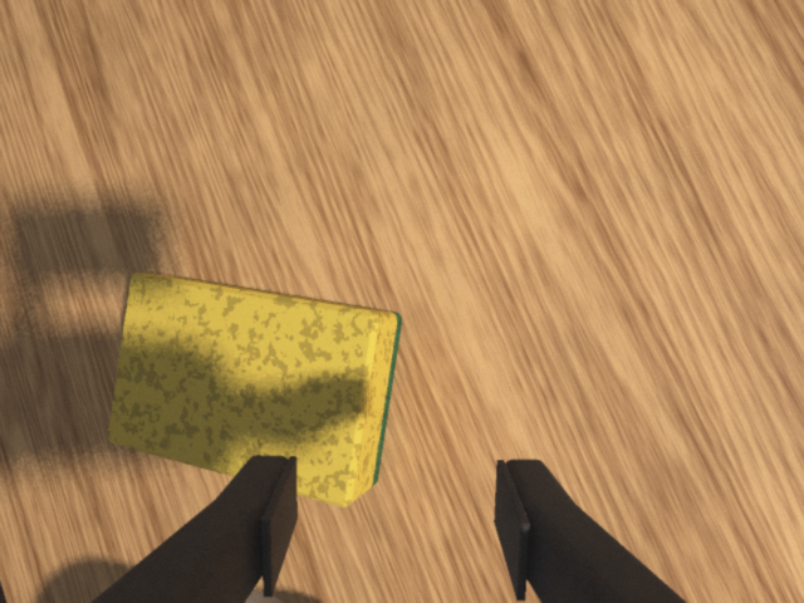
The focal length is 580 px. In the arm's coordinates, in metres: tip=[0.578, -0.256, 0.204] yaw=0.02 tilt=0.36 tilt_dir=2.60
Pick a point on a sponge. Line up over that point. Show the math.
Sponge: pixel (255, 381)
Where the gripper would land: (483, 409)
Offset right in the image ≈ -0.084 m
Offset up in the image ≈ 0.010 m
Image right, in the arm's axes = (cos(yaw), sin(yaw)) = (cos(0.02), sin(0.02)) = (1.000, 0.020)
Image up, in the arm's axes = (-sin(yaw), cos(yaw)) = (-0.020, 1.000)
Move = offset right × image right + offset up × image up = -0.084 × (1.000, 0.020) + 0.010 × (-0.020, 1.000) = (-0.084, 0.008) m
Goal = tip + move = (0.578, -0.256) + (-0.084, 0.008) = (0.494, -0.248) m
Distance to move = √((-0.084)² + 0.008²) = 0.084 m
Lined up to begin with (within 0.02 m)? 0.084 ≥ 0.02, so no
